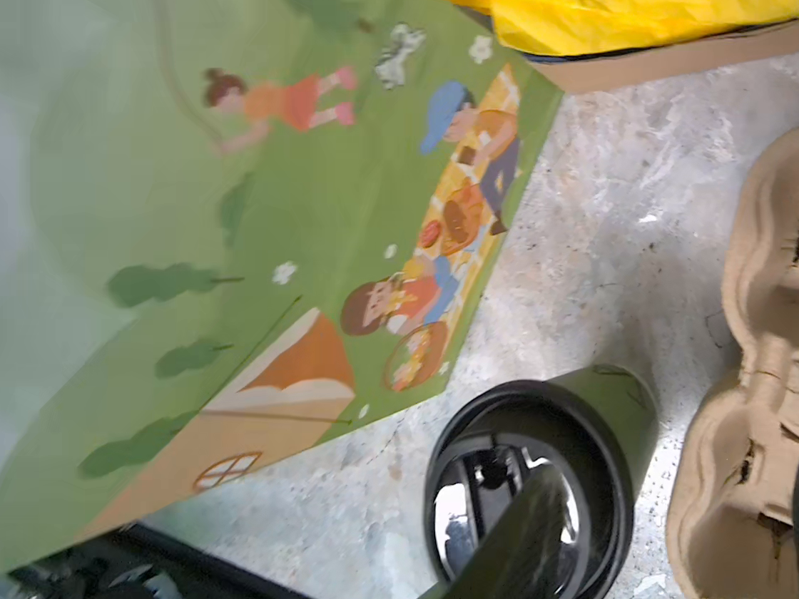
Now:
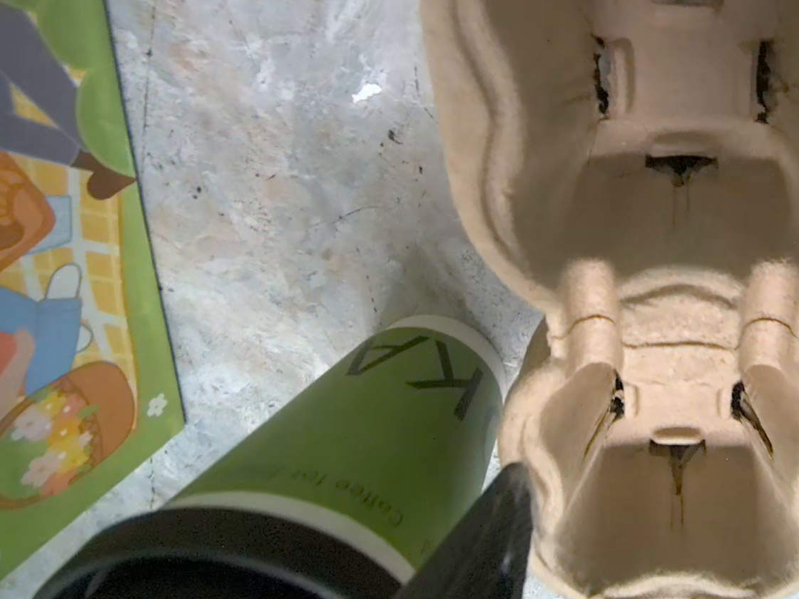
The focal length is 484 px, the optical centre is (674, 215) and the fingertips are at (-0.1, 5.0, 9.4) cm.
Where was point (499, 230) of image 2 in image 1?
[740, 298]
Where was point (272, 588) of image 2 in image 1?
[578, 434]
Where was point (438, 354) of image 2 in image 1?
[638, 388]
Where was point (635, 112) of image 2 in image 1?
out of view
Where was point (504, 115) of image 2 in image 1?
[764, 241]
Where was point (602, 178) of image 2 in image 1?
[782, 300]
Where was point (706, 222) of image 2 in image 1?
out of view
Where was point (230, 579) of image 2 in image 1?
[559, 423]
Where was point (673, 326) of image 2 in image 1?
out of view
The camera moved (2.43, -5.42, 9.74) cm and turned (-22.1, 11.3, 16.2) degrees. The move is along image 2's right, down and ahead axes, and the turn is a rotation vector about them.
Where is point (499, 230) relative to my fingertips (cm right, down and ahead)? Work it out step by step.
Same point in image 1: (740, 298)
Lens distortion: small
Without the rotation = (740, 298) rotated by (22.1, -11.3, -16.2) degrees = (638, 103)
Parallax in x = 638 − 499 = 139 px
Pixels from centre = 638 − 674 = -36 px
Depth = (focal length × move right − pixels from centre × move ahead) / parallax = (484 × 2.43 − (-36) × 9.74) / 139 = (1176.12 − (-350.64)) / 139 = 1526.76 / 139 = 11.0 cm
Right of the camera = (x − centre x) × depth / focal length = (499 − 674) × 11.0 / 484 = -4.0 cm
Down from the camera = (y − centre y) × depth / focal length = (230 − 215) × 11.0 / 484 = 0.3 cm
From the fingertips = (right, down, depth) − fingertips = (-4.0, 0.3, 11.0) − (-0.1, 5.0, 9.4) = (-3.9, -4.7, 1.6) cm
Between the fingers? no
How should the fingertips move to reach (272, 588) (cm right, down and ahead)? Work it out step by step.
Same point in image 1: (578, 434)
Lens distortion: small
Without the rotation = (578, 434) rotated by (22.1, -11.3, -16.2) degrees = (527, 270)
Parallax in y = 270 − 588 = -318 px
Pixels from centre = 270 − 215 = 55 px
Depth = (focal length × move down − pixels from centre × move ahead) / parallax = (484 × (-5.42) − 55 × 9.74) / (-318) = (-2623.28 − 535.7) / (-318) = -3158.98 / (-318) = 9.9 cm
Right of the camera ≈ -8.3 cm
Down from the camera ≈ 7.2 cm
From the fingertips = (right, down, depth) − fingertips = (-8.3, 7.2, 9.9) − (-0.1, 5.0, 9.4) = (-8.2, 2.2, 0.5) cm
Between the fingers? no
